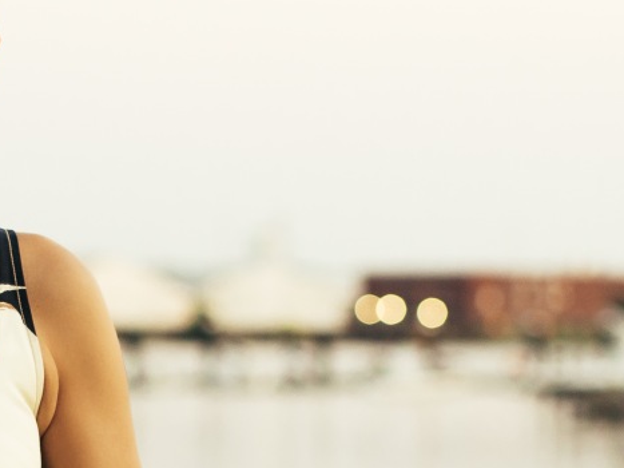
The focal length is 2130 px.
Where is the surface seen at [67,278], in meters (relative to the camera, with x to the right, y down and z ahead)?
(-0.21, 0.04, 1.79)

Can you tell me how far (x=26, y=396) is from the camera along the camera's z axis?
67.9 inches

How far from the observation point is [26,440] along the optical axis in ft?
5.55

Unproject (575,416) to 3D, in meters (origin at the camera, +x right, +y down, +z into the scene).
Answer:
(8.78, 6.13, 72.66)

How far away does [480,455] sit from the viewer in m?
49.0

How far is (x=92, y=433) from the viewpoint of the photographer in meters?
1.80

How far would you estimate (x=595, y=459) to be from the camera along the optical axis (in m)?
48.6

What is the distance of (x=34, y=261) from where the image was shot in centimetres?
180

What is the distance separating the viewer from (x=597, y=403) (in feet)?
248

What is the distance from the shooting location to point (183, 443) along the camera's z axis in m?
52.9

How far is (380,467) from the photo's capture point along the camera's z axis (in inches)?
1740
